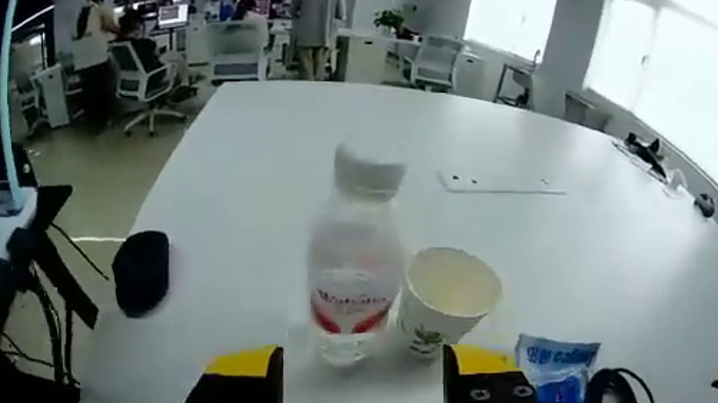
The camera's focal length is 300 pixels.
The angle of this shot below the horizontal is 36 deg.
